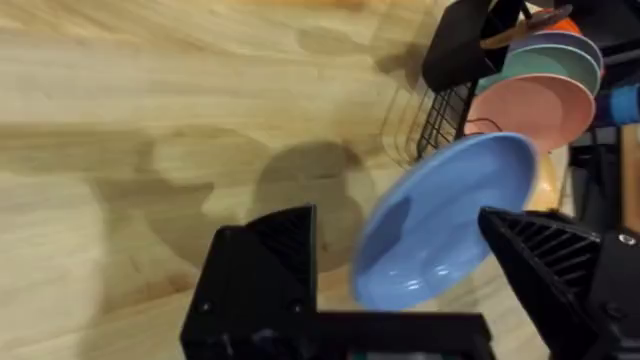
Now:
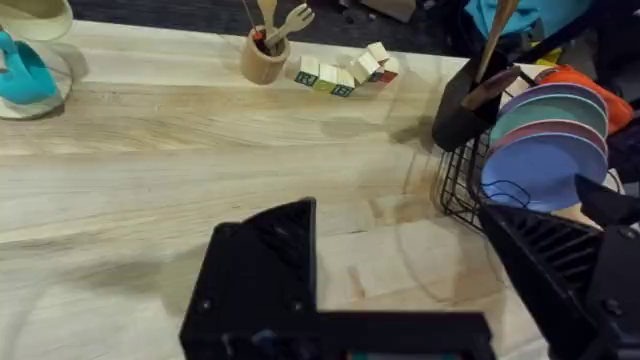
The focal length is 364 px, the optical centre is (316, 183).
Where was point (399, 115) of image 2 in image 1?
[388, 37]
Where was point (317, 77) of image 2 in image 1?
out of view
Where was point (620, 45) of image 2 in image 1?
out of view
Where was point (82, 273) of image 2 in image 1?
out of view
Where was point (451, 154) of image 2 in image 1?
[435, 95]
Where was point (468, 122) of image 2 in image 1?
[473, 63]
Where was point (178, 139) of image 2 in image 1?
[94, 21]
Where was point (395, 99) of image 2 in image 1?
[387, 15]
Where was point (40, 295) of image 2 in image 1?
out of view
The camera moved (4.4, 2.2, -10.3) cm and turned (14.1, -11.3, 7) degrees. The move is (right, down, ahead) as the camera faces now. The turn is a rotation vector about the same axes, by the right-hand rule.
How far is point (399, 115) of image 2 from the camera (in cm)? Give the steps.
Same point in image 1: (388, 37)
Lens distortion: small
With the camera's turn undone = (388, 37) rotated by (-14.1, 11.3, -7) degrees = (446, 117)
Disparity in x = 446 - 399 = 47 px
Pixels from centre = 446 - 316 = 130 px
Depth = (focal length * move right - pixels from centre * move ahead) / disparity = (364 * 4.4 - 130 * (-10.3)) / 47 = (1601.6 - (-1339)) / 47 = 2940.6 / 47 = 62.6 cm
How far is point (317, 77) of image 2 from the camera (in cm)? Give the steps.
Same point in image 1: out of view, so can't triangulate
Estimated depth ≈ 54.8 cm
